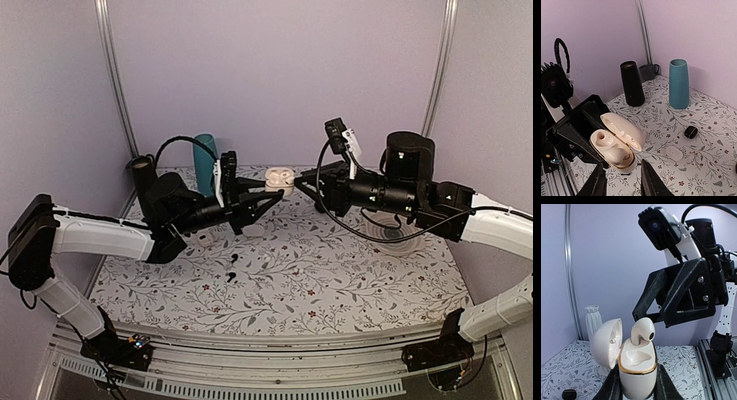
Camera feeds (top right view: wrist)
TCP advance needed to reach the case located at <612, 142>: 0.032 metres
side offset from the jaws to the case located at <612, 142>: Left: 0.009 metres
